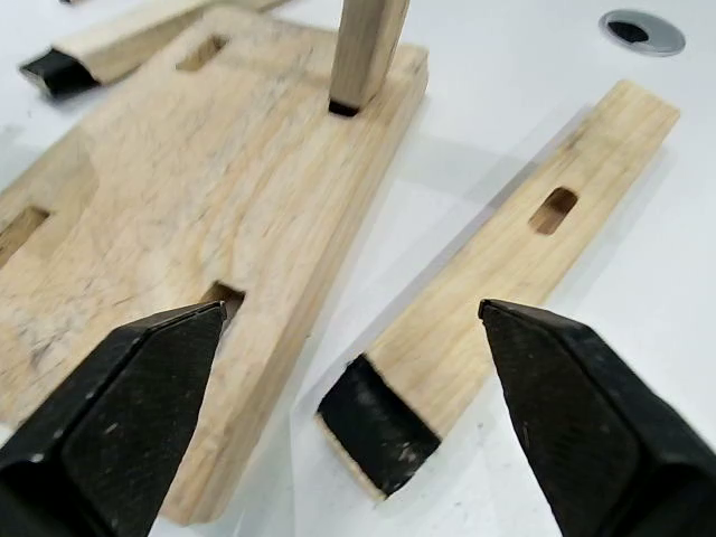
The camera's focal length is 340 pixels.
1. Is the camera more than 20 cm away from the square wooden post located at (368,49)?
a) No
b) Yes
a
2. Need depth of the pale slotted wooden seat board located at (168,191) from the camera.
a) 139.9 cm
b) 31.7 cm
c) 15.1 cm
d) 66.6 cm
c
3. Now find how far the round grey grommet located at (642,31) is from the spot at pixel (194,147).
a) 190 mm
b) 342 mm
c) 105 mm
b
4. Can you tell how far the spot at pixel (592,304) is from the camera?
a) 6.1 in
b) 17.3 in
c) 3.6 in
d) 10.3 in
a
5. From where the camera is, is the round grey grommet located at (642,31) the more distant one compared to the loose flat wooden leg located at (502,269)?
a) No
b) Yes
b
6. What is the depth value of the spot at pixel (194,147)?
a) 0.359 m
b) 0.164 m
b
